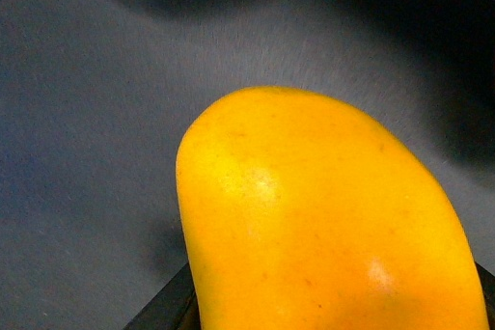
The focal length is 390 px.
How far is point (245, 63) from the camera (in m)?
0.133
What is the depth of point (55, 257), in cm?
13.9
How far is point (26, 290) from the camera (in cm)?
13.9
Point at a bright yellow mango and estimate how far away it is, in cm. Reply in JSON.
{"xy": [330, 250], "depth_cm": 6.7}
